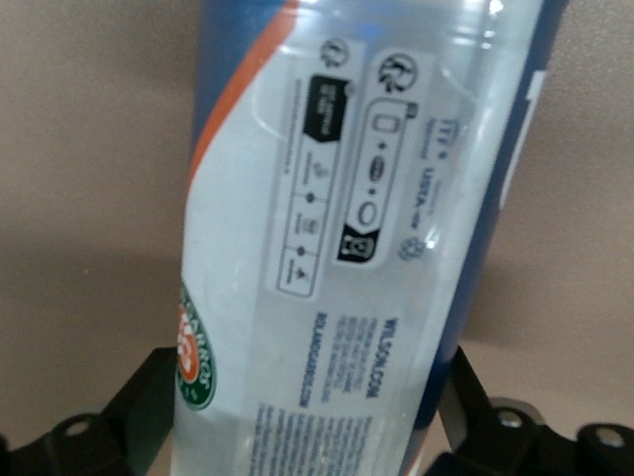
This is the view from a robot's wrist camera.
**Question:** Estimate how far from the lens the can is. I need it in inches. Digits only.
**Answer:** 3.0

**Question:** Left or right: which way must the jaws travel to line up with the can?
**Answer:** right

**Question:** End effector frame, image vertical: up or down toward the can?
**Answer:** up

